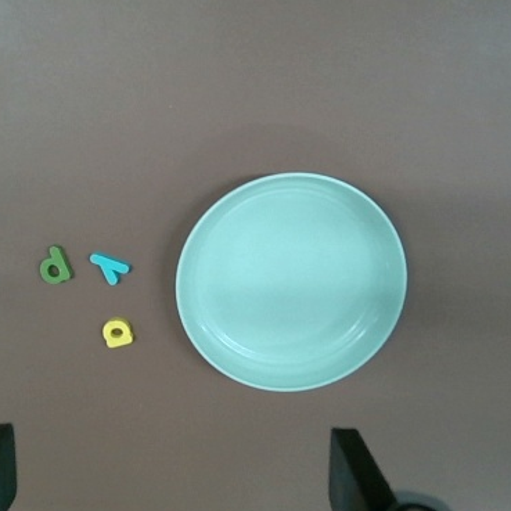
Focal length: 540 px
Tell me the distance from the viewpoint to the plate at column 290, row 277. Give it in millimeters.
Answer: 479 mm
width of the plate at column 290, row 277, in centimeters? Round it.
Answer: 20 cm
